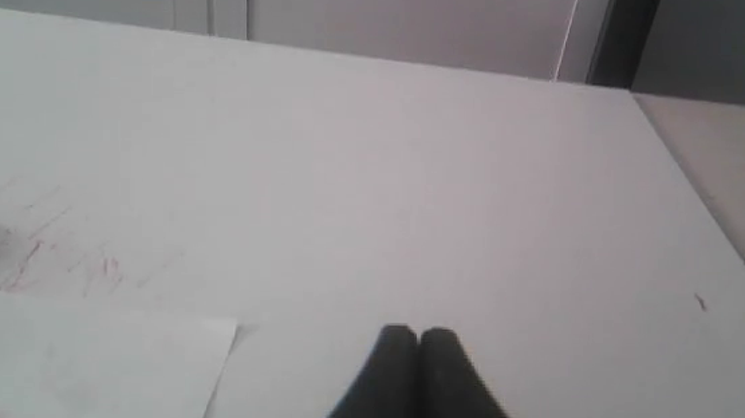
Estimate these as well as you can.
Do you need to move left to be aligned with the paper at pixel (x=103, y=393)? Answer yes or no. Yes
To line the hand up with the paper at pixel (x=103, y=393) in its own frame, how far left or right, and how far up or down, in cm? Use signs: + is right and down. [-15.2, 12.7]
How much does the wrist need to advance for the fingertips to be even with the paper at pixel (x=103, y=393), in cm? 16.9
